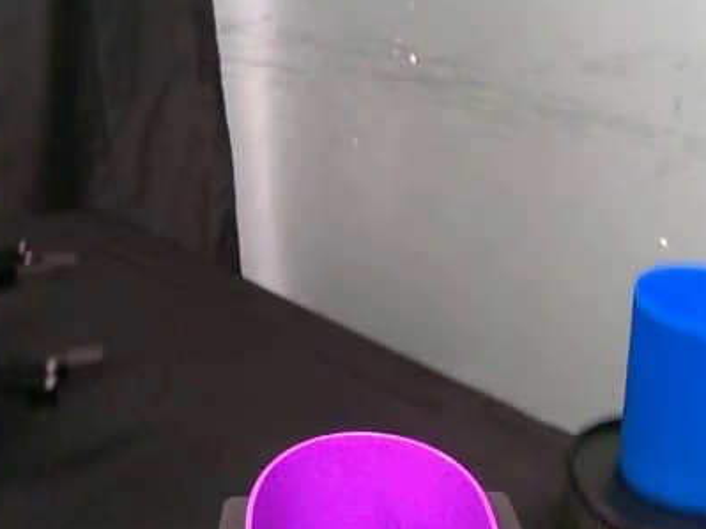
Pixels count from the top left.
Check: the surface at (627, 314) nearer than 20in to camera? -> no
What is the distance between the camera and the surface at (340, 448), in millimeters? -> 162mm
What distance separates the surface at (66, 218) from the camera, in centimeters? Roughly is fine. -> 83cm
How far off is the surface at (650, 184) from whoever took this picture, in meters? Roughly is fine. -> 0.69m
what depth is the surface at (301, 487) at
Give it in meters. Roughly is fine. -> 0.16m
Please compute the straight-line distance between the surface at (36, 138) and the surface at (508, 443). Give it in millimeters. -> 646mm
